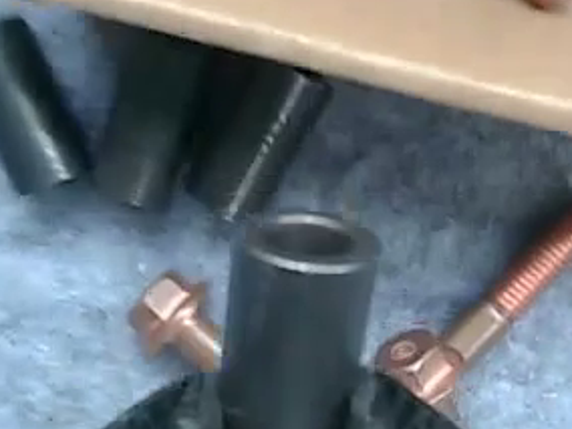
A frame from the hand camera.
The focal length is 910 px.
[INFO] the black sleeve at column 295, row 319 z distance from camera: 10.9 cm.
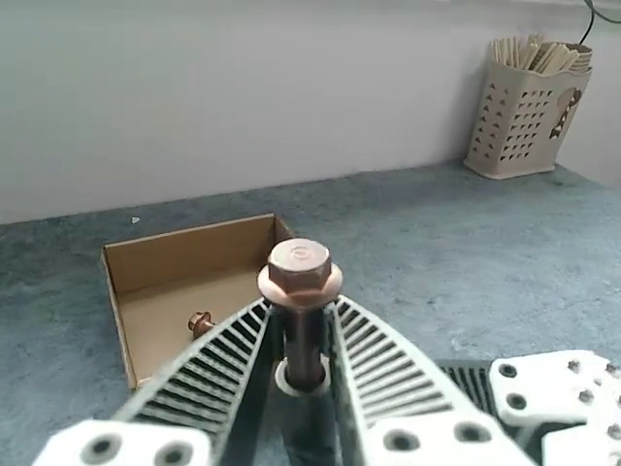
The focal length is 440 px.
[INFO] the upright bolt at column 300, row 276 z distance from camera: 10.9 cm.
